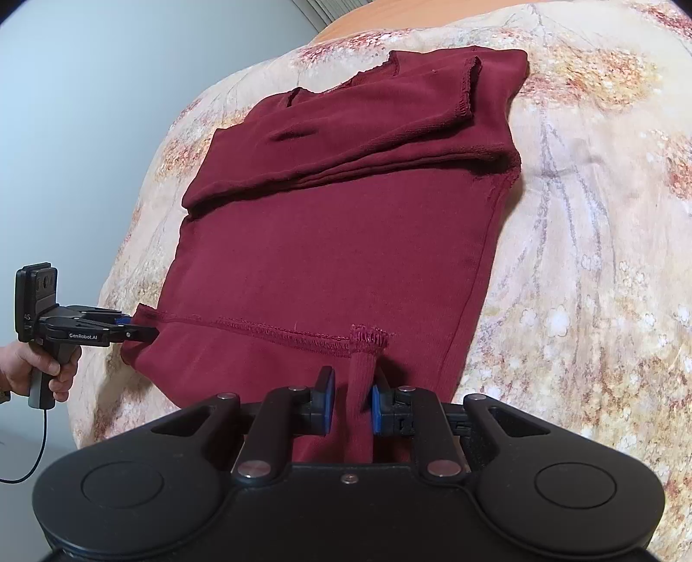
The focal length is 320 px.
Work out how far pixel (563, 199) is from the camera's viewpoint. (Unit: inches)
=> approximately 6.4 inches
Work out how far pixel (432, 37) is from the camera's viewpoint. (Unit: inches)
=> approximately 11.0 inches
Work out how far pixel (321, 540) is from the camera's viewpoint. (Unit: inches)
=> approximately 1.5 inches
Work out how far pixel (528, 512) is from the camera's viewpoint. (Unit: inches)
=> approximately 1.6 inches
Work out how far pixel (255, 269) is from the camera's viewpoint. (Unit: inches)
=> approximately 11.3 inches
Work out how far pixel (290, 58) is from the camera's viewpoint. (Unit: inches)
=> approximately 16.9 inches
